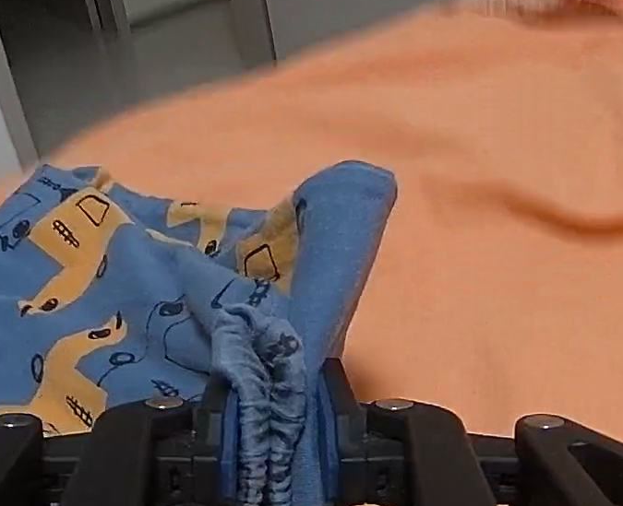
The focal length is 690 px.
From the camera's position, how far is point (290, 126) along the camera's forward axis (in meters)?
0.465

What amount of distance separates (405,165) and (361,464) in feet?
1.046

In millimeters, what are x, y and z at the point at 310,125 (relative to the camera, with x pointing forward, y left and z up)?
(460, 0, 86)

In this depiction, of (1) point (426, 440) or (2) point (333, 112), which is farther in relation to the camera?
(2) point (333, 112)

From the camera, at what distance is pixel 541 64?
19.35 inches

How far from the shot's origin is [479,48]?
52.8 cm

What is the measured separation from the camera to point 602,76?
464mm

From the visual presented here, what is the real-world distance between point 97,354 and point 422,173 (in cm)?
24.4

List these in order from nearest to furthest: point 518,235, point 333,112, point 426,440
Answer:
1. point 426,440
2. point 518,235
3. point 333,112

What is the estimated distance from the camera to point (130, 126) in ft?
1.679

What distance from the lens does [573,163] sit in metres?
0.371

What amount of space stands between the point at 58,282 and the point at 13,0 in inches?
162.27

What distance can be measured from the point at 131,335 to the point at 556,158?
0.923ft

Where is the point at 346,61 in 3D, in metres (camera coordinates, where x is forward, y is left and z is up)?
(0.549, -0.029, 0.156)

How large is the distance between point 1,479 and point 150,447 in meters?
0.022

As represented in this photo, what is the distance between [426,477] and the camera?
0.080 meters

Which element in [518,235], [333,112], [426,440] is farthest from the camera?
[333,112]

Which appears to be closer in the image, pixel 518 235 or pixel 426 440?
pixel 426 440

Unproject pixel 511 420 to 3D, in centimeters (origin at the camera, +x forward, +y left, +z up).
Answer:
(24.5, -7.5, -6.3)

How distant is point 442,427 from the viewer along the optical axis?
0.096m

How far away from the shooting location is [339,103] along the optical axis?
48.0 centimetres

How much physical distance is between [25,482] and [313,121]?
1.331 feet
